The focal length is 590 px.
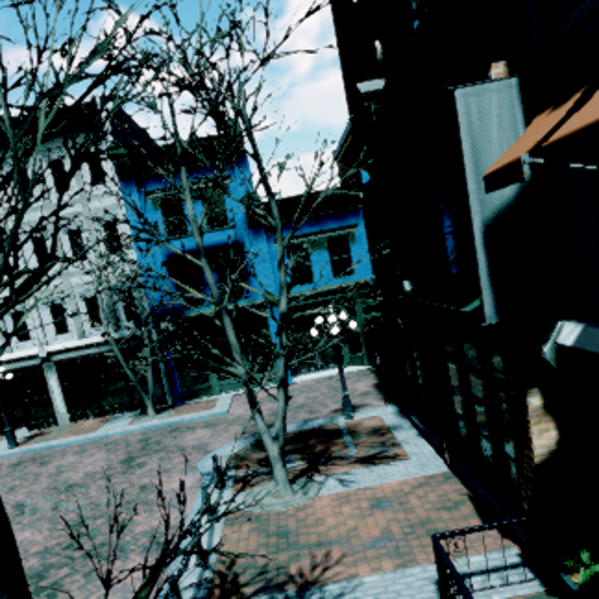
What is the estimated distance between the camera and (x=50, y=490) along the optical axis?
17.4m

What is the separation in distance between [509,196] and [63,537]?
484 inches

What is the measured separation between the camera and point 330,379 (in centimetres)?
2638

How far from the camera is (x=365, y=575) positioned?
9.12 m

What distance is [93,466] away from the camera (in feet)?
63.2

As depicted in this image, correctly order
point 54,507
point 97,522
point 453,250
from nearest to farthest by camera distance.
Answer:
point 453,250
point 97,522
point 54,507

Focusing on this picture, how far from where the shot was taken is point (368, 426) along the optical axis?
17579 mm

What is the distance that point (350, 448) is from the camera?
1572 centimetres

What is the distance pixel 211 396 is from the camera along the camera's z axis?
26.6 metres

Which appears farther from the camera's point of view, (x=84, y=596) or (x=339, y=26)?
(x=339, y=26)

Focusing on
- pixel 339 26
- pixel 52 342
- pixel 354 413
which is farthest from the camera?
pixel 52 342

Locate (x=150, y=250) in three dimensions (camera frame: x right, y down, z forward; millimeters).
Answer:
(-6478, -1958, 26117)

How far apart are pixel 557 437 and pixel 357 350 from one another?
19264 mm

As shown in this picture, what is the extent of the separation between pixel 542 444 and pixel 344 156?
38.9ft

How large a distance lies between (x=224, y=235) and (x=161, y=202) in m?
3.05

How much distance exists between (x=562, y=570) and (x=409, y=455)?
268 inches

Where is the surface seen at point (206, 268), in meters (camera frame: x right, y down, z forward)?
(-2.01, -0.57, 12.87)

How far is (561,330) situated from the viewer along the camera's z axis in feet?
24.5

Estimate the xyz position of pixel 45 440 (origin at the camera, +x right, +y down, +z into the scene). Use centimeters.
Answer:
(-1074, 606, 2427)

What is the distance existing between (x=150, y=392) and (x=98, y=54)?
79.5 ft

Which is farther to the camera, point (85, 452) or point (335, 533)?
point (85, 452)

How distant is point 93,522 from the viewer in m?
14.1

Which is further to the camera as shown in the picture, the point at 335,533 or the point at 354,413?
the point at 354,413
